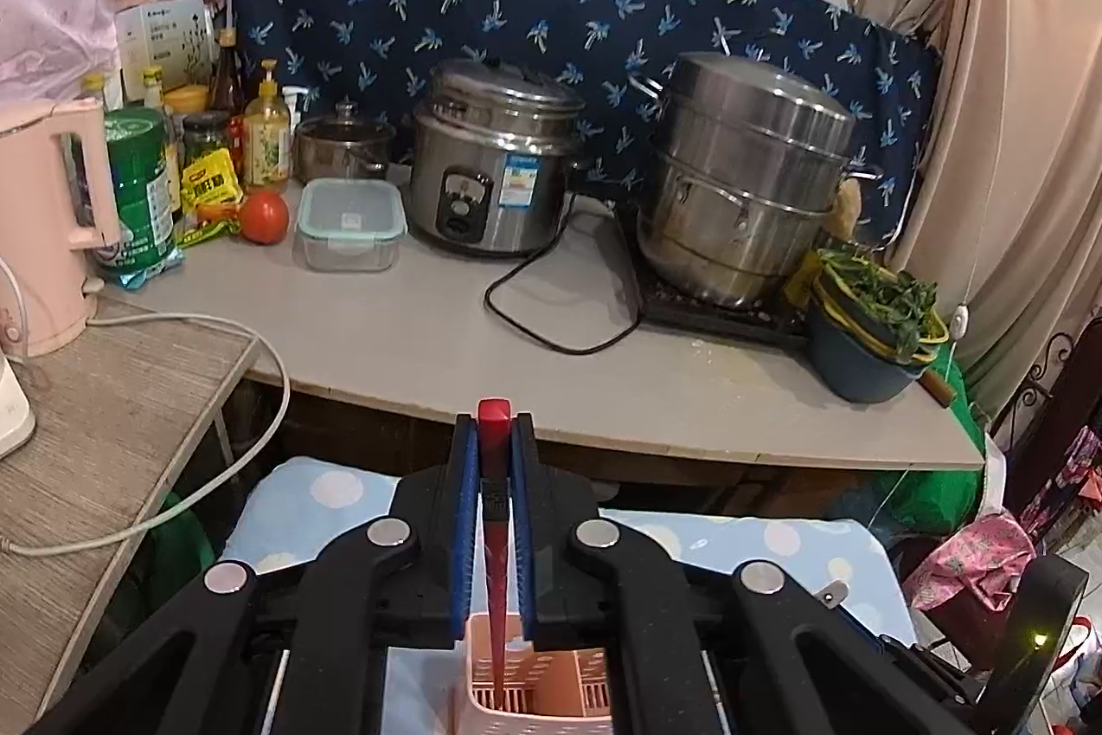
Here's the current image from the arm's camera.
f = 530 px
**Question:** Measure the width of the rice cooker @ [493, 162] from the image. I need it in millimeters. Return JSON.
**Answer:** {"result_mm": 229}

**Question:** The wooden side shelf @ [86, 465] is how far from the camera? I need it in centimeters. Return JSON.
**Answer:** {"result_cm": 32.8}

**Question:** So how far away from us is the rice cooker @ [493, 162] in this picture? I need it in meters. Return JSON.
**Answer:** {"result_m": 0.698}

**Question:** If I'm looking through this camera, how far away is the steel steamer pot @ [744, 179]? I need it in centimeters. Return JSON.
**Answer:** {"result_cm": 60.3}

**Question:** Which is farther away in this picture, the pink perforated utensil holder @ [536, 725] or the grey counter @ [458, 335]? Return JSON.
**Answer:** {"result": "grey counter"}

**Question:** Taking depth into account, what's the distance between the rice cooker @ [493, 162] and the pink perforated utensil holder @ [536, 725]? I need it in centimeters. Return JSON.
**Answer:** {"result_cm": 63.1}

